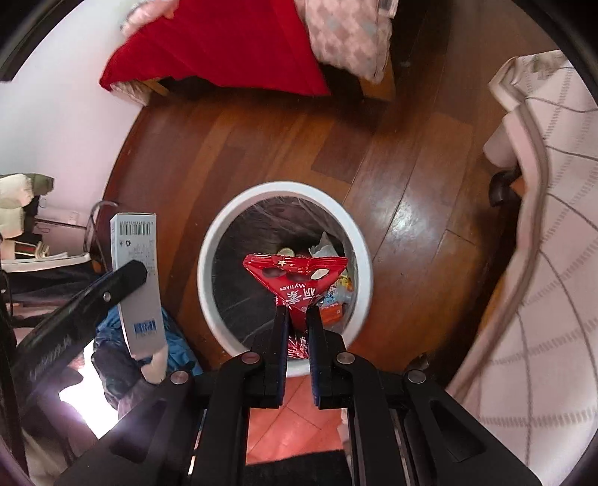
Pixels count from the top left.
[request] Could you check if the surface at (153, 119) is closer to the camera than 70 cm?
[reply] Nope
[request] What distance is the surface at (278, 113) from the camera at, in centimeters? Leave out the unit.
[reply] 62.4
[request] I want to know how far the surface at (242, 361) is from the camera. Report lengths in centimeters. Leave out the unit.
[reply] 7.4
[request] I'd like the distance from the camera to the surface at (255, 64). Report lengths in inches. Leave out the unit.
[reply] 17.4
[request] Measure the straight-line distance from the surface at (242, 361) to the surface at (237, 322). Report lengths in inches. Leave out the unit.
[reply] 11.1
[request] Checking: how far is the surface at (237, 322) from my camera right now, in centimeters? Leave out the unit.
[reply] 33.9
